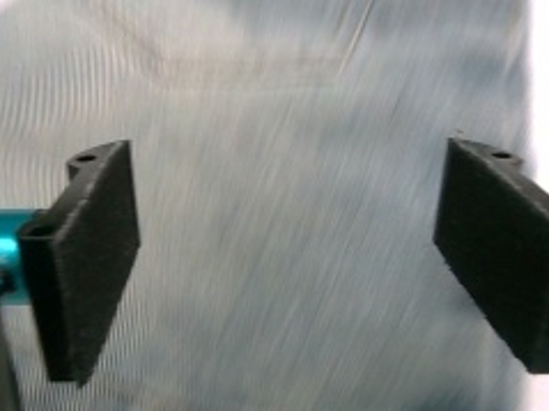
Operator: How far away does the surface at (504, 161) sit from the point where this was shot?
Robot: Roughly 9.6 cm.
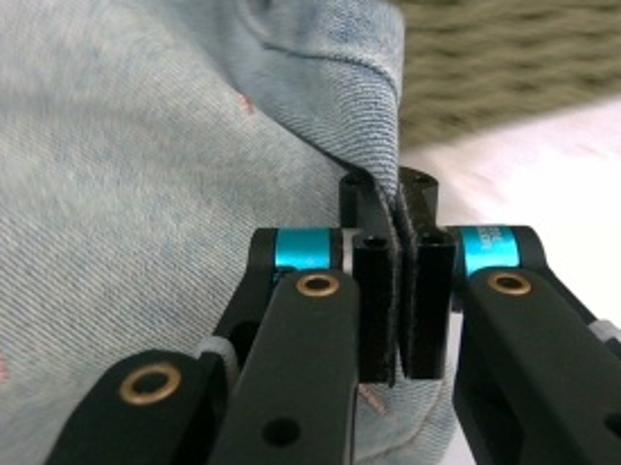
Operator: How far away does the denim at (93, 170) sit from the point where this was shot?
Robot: Roughly 12.3 cm.
